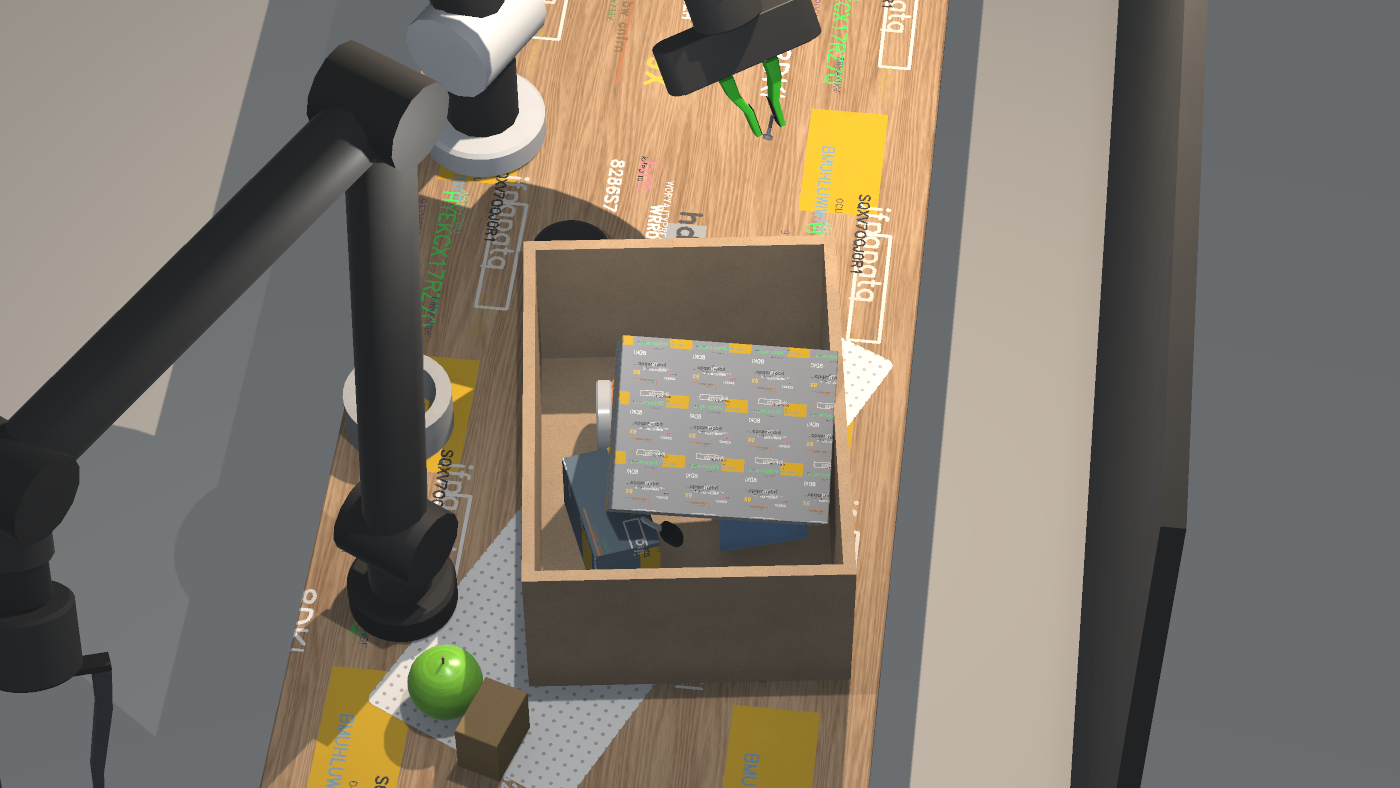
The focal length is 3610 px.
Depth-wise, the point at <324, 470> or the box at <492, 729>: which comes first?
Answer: Should be the box at <492, 729>.
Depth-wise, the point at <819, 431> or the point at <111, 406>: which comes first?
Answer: Should be the point at <111, 406>.
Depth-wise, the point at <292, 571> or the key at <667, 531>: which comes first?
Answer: Should be the key at <667, 531>.
